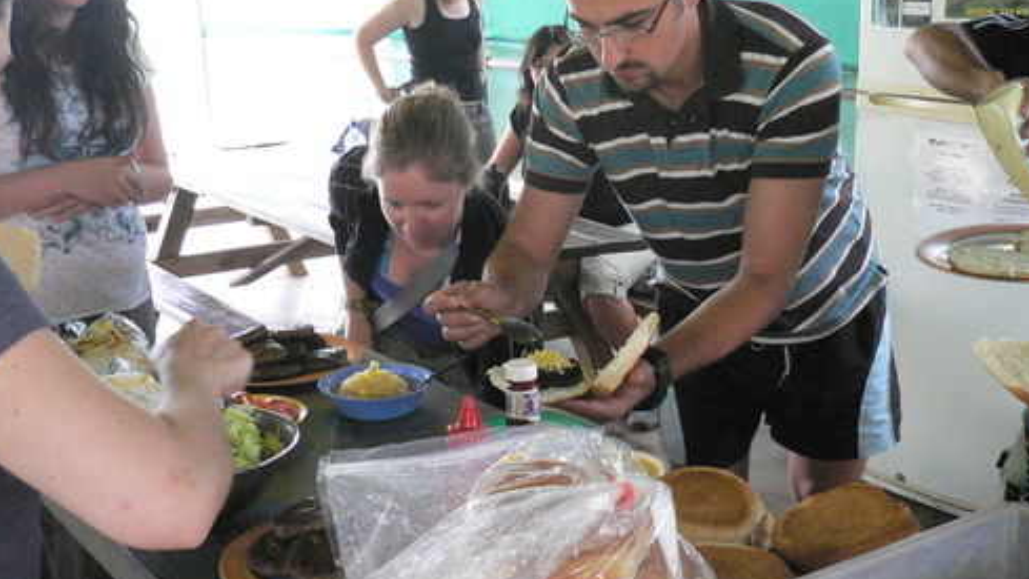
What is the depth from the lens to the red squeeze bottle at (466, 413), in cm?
162.9
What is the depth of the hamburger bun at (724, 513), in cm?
153.1
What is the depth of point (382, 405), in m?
2.107
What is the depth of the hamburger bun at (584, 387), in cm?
191.3
